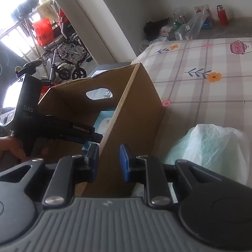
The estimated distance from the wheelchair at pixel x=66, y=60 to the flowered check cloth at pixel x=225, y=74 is one hundred eighty-three centimetres.
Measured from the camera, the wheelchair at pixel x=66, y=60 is one hundred eighty-four centimetres away.
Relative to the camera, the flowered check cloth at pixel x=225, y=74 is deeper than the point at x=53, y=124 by eleven centimetres.
